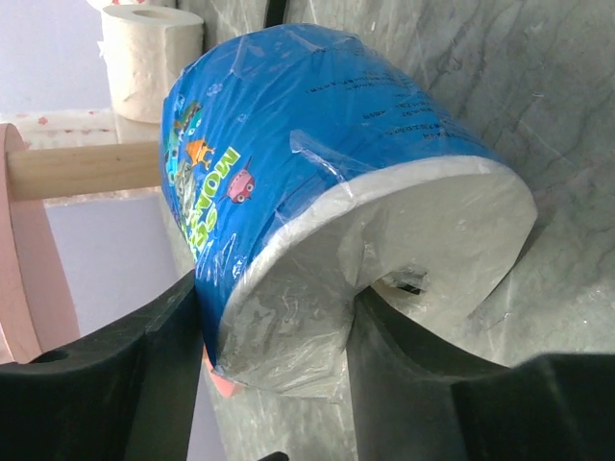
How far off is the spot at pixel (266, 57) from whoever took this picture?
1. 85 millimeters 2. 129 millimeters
2. 129 millimeters
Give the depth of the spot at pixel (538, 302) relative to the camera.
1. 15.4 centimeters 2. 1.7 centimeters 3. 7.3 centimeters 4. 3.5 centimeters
1. 15.4 centimeters
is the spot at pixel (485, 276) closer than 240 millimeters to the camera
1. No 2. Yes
2. Yes
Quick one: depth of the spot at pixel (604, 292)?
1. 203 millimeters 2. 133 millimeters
2. 133 millimeters
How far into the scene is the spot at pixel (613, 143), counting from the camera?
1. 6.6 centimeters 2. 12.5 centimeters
2. 12.5 centimeters
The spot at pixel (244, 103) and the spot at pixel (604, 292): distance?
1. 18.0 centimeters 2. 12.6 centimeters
2. 12.6 centimeters
